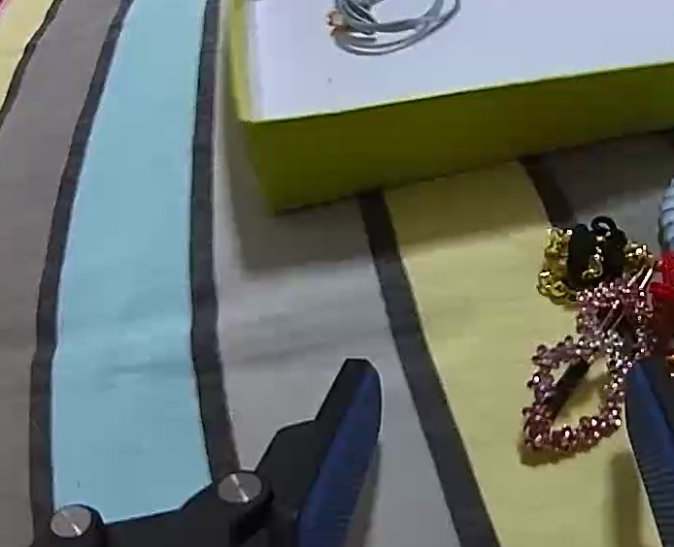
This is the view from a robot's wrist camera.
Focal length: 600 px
Checking: how far is the point at (x=572, y=220) from my camera right now, in centimetres? Answer in JSON.

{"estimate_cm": 16.0}

Tell me whether the point at (x=381, y=465) is closer to the camera than the point at (x=129, y=124). Answer in JSON.

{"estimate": true}

Estimate the camera's range to the point at (x=30, y=55). In centimetres, please. Answer in JSON.

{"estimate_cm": 25.8}

Work out how far the point at (x=41, y=297) is from the camera's viewpoint. In centimetres, please. Answer in JSON.

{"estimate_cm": 16.9}

Check which of the point at (x=531, y=335) and the point at (x=589, y=62) is farther from the camera. Answer in JSON.

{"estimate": "point at (x=589, y=62)"}

distance from the point at (x=30, y=55) to the point at (x=531, y=335), in centimetres? Answer in JSON.

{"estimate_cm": 26.5}

distance from the point at (x=589, y=62) to the point at (x=381, y=465), in centimetres? Answer in JSON.

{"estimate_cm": 16.2}

